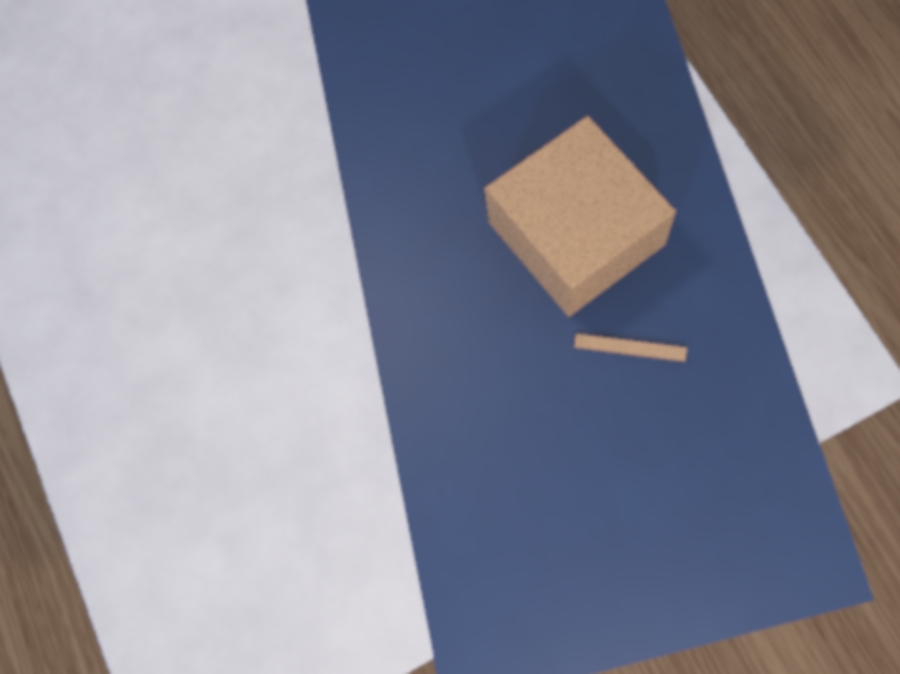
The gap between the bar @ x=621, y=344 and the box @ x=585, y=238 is 17 mm.
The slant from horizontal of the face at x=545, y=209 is 0 degrees.
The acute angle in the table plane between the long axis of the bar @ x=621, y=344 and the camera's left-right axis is 9 degrees.
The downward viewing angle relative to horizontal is 72 degrees.
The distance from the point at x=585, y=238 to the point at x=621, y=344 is 99 mm.
